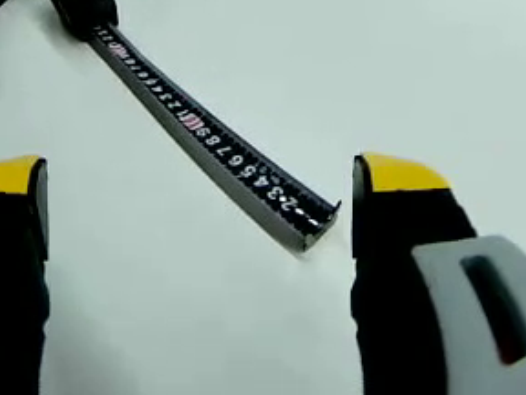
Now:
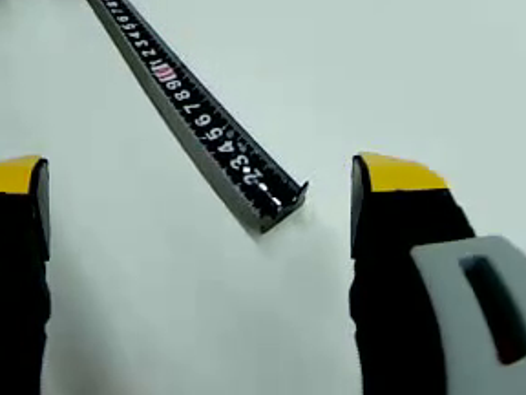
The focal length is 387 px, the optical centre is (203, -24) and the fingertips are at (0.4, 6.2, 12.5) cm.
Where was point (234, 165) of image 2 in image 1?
[271, 196]
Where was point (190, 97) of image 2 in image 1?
[221, 142]
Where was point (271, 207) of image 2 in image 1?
[310, 228]
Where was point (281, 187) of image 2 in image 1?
[316, 209]
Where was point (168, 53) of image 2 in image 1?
[193, 104]
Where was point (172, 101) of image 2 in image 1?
[205, 147]
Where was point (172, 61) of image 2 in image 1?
[198, 110]
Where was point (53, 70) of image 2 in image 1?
[80, 126]
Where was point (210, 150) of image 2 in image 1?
[248, 186]
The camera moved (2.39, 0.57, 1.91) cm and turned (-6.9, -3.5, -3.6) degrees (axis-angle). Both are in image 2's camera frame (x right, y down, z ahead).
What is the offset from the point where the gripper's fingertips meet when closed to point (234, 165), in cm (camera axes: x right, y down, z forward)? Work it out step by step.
In image 1: (271, 196)
Lens distortion: too large to triangulate
Estimated depth ≈ 15.6 cm
Right of the camera ≈ 1.4 cm
Down from the camera ≈ 8.3 cm
Offset = (right, down, depth) − fingertips = (1.4, 8.3, 15.6) − (0.4, 6.2, 12.5) = (1.0, 2.1, 3.1) cm
Would the fingertips close on that exact spot? no
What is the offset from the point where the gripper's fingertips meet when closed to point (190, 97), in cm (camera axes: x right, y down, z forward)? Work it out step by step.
In image 1: (221, 142)
Lens distortion: noticeable, but triangulation still works here
Corrected for the turn = (221, 142) rotated by (6.9, 3.5, 3.6) degrees = (235, 91)
Shift in x = 235 − 190 = 45 px
Pixels from centre = 235 − 203 = 32 px
Depth = (focal length × move right − pixels from centre × move ahead) / shift = (387 × 2.39 − 32 × 1.91) / 45 = (924.93 − 61.12) / 45 = 863.81 / 45 = 19.2 cm
Right of the camera ≈ -0.7 cm
Down from the camera ≈ 6.2 cm
Offset = (right, down, depth) − fingertips = (-0.7, 6.2, 19.2) − (0.4, 6.2, 12.5) = (-1.1, 0.0, 6.7) cm
Would the fingertips close on that exact spot? no
